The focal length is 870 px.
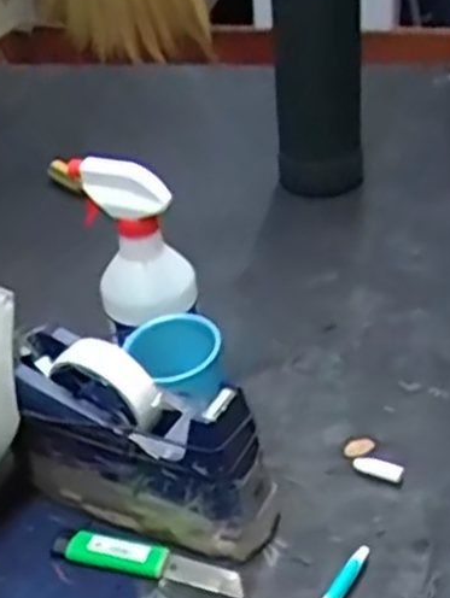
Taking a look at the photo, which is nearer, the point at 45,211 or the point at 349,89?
the point at 349,89

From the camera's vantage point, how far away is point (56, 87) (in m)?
1.20

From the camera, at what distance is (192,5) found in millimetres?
1859

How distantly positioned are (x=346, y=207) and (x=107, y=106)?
0.41 metres

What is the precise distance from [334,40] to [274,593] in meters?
0.53

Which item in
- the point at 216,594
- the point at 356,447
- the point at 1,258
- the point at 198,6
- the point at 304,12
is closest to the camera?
the point at 216,594

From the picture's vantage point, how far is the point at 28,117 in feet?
3.87

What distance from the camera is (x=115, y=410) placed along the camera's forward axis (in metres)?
0.58

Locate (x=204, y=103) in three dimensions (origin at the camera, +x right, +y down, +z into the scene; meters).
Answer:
(-0.028, -0.270, 1.223)

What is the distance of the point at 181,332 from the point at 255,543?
0.17 meters

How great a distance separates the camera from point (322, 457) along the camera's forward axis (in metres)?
0.66

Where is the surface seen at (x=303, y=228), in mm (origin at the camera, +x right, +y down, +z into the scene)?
(82, -74, 925)

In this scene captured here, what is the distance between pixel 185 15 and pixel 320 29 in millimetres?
1123

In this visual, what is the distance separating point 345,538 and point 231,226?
458 millimetres

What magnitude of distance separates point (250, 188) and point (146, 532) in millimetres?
524

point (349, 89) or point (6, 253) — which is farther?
point (6, 253)

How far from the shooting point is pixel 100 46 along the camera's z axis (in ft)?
6.70

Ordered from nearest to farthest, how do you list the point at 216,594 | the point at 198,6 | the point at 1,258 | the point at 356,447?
the point at 216,594, the point at 356,447, the point at 1,258, the point at 198,6

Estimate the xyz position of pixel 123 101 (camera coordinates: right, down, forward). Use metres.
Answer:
(-0.140, -0.272, 1.225)

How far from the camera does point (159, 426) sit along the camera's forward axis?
586 millimetres

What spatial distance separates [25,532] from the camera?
61.4 centimetres

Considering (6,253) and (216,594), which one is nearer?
(216,594)

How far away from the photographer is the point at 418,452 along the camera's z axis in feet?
2.14
